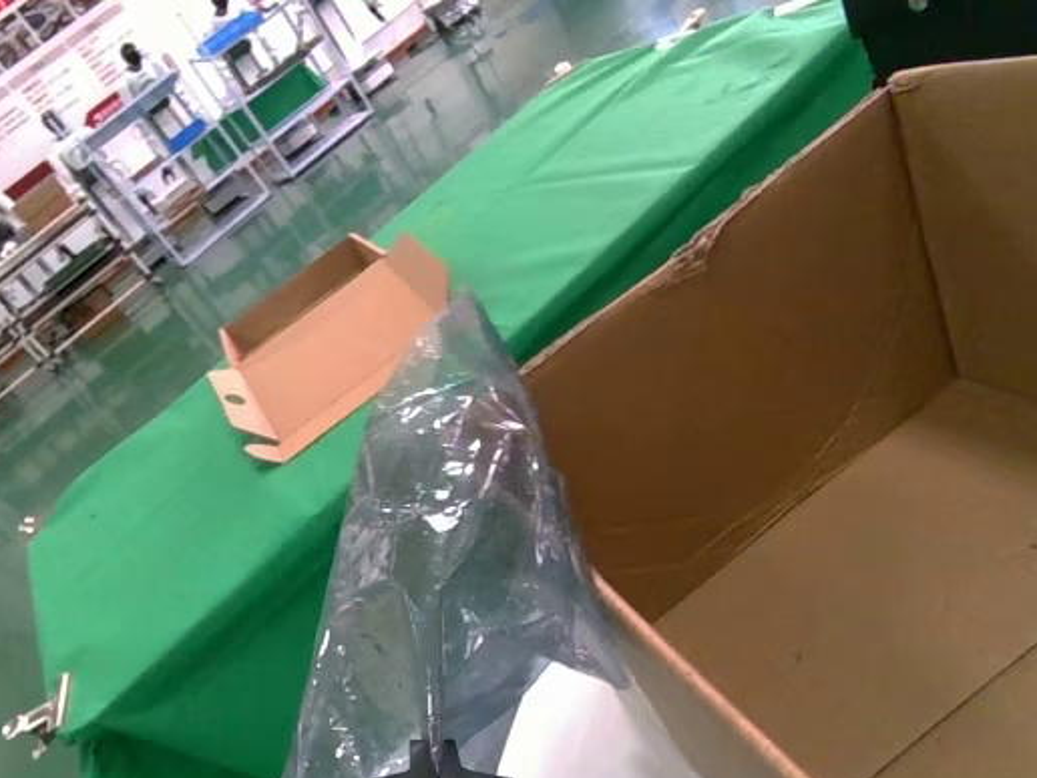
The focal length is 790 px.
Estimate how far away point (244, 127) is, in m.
6.54
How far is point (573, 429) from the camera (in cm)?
32.6
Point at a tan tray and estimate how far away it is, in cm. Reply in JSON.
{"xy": [328, 342], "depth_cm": 94.6}
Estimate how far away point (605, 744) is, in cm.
37.0
